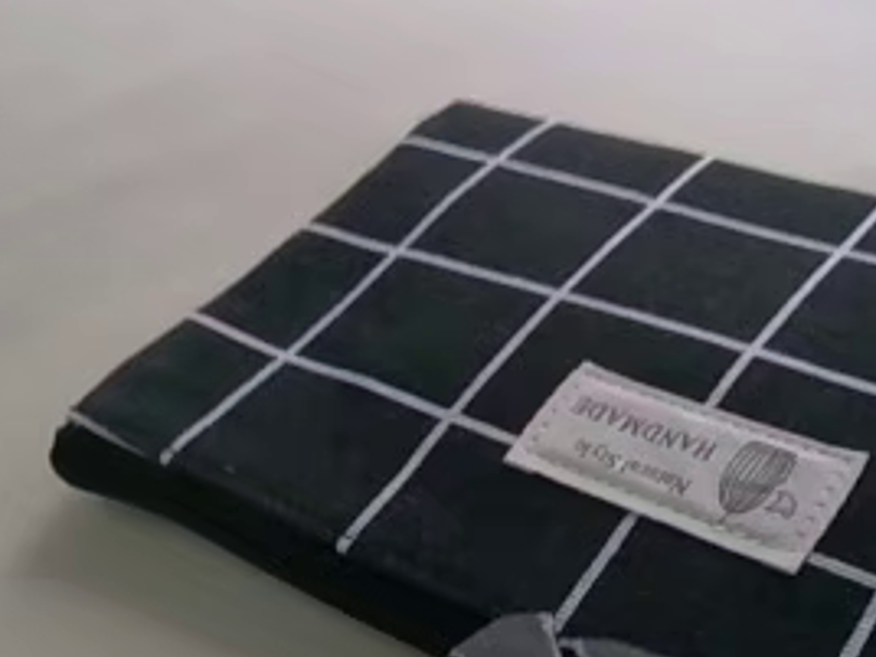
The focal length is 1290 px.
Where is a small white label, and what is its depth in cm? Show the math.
Position in the image: (753, 491)
Endpoints: (546, 405), (832, 516)
Apparent size = sqrt((832 - 546)**2 + (516 - 405)**2) = 307 px
Actual size ~ 5.2 cm
Depth = focal length * actual size / apparent size = 1290 * 5.2 / 307 = 21.9 cm
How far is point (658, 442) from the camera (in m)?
0.210
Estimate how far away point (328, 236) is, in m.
0.260
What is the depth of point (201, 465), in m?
0.218
